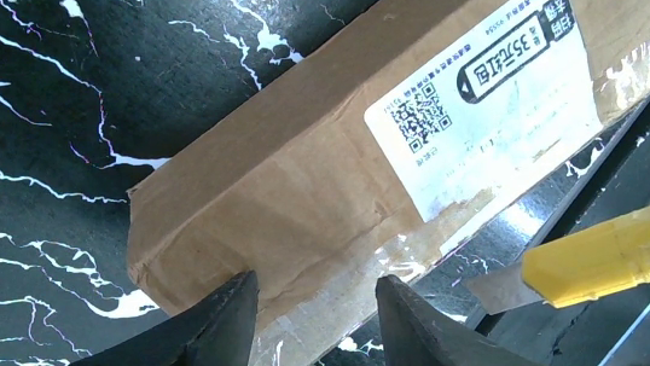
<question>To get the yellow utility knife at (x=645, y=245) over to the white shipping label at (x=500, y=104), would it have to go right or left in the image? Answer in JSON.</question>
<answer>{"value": "left"}</answer>
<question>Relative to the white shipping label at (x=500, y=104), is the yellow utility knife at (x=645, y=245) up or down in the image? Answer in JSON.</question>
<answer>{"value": "down"}</answer>
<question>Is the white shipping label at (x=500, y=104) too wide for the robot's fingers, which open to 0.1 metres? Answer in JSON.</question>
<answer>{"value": false}</answer>
